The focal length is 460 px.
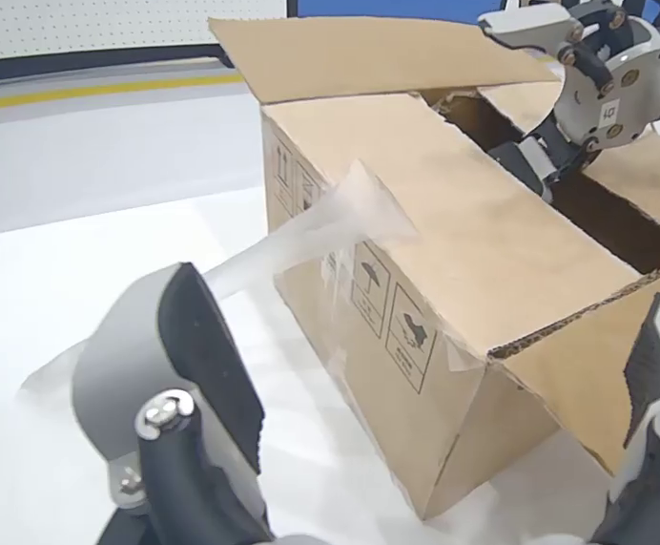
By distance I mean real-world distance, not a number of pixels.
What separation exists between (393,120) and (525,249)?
0.143 m

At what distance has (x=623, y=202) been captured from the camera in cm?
26.6

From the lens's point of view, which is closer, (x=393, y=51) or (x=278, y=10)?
(x=393, y=51)

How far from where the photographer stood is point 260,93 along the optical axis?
320mm

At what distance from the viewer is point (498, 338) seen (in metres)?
0.176

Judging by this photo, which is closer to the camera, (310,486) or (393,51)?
(310,486)

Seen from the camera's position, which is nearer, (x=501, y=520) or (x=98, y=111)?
(x=501, y=520)

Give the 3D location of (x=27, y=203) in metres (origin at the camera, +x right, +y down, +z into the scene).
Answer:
(-0.914, -0.209, 1.571)

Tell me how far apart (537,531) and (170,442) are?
282 mm

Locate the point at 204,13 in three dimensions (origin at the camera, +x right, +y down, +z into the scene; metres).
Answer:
(-0.567, -1.177, 2.204)

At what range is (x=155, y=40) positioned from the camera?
7.220 ft

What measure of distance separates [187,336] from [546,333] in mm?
141

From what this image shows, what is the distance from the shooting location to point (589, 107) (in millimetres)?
250

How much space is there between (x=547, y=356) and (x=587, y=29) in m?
0.175

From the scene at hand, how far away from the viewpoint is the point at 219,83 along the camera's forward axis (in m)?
2.274

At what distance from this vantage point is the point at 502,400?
0.210 metres

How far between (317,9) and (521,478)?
8.508 feet

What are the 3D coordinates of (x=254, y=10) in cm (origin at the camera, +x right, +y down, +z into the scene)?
(-36.1, -125.7, 227.8)

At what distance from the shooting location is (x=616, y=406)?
0.149 meters

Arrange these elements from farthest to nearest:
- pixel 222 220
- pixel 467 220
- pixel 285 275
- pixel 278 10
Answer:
pixel 278 10, pixel 222 220, pixel 285 275, pixel 467 220

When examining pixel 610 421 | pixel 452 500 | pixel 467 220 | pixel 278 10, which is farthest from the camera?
pixel 278 10

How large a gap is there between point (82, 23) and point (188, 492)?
8.020ft

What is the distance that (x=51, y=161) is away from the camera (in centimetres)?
173.5
